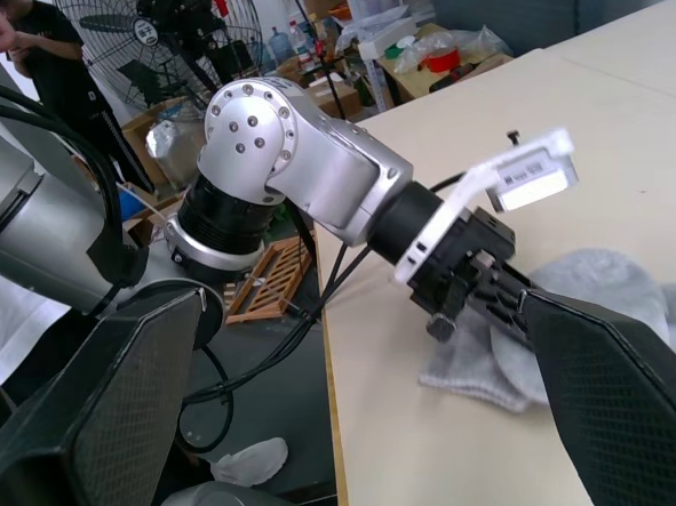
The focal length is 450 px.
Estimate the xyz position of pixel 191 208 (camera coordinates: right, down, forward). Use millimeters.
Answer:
(-92, -28, 283)

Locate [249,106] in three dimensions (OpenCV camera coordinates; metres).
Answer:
(-0.047, -0.078, 0.239)

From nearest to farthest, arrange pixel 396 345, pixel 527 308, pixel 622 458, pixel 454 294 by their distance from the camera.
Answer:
1. pixel 622 458
2. pixel 527 308
3. pixel 454 294
4. pixel 396 345

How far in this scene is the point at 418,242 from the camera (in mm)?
232

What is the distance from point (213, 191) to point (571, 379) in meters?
0.230

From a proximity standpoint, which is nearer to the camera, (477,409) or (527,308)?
(527,308)

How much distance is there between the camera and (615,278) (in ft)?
0.843

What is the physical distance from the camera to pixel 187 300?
9.4cm

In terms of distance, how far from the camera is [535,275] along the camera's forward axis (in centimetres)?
29.4

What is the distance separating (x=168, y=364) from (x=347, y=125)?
7.96 inches

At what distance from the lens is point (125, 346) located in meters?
0.067

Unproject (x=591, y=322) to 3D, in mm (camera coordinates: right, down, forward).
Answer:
(43, 12, 75)

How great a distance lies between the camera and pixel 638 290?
243 millimetres

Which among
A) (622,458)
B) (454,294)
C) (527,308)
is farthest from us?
(454,294)

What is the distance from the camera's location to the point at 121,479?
0.063 meters

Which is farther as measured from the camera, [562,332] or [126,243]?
[126,243]

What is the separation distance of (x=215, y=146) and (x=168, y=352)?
19.3 centimetres

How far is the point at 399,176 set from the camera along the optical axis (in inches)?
9.38

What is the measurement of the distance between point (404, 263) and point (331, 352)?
13.4cm

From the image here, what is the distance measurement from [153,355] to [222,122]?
0.194 meters

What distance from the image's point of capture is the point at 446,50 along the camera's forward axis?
1.243 m
